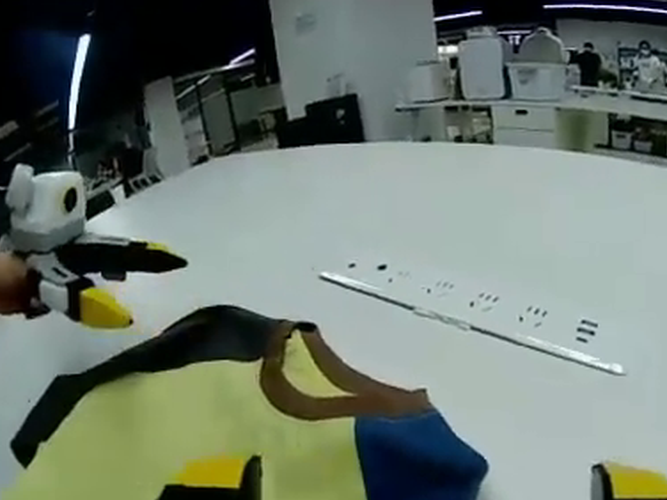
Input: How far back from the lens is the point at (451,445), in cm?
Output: Approximately 15.3 cm.
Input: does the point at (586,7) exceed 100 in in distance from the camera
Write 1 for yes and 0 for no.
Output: 1
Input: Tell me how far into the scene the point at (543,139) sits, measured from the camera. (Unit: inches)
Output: Approximately 68.2 in.
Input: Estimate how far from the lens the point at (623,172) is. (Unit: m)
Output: Approximately 0.502 m.
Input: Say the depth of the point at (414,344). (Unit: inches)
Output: Approximately 10.0 in.
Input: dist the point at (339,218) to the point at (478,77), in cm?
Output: Approximately 194.2 cm.
